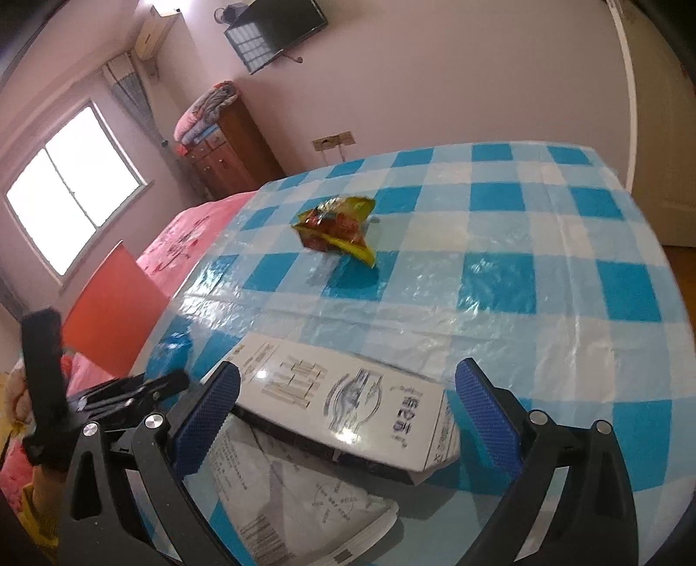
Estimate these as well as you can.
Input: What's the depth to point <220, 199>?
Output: 240.7 centimetres.
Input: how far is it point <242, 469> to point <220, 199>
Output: 280.3 centimetres.
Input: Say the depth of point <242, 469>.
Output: 12.3 centimetres.
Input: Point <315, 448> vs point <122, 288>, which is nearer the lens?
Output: Point <315, 448>.
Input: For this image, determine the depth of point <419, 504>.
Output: 10.3 centimetres.
